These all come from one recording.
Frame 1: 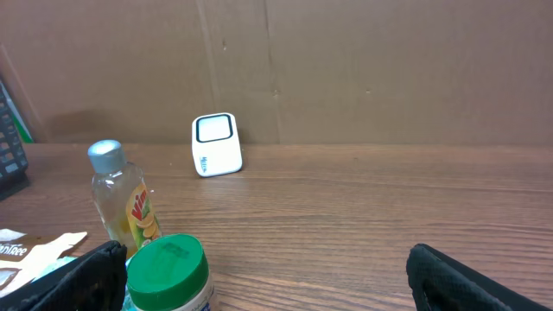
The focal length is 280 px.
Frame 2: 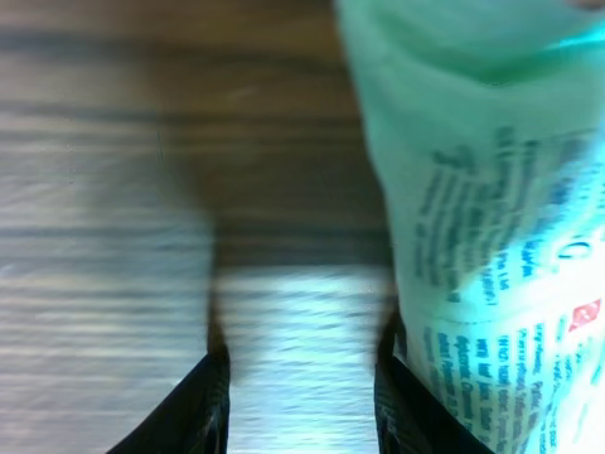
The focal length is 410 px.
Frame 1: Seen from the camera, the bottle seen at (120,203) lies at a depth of 0.288 m.
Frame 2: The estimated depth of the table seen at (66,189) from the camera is 0.075 m.
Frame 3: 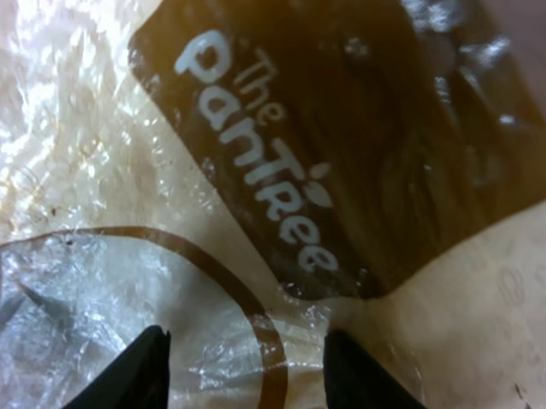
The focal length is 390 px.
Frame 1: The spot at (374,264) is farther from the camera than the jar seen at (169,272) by 0.086 m.
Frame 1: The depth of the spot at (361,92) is 0.562 m.
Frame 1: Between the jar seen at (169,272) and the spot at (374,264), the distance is 0.218 m.
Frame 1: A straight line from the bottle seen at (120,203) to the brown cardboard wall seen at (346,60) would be 0.458 m long.
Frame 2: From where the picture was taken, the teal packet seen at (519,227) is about 0.072 m away.
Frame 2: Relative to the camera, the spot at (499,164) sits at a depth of 0.068 m.
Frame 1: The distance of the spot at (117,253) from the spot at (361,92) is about 0.547 m.
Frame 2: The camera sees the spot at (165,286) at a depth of 0.086 m.
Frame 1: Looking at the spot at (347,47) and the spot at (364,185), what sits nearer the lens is the spot at (364,185).
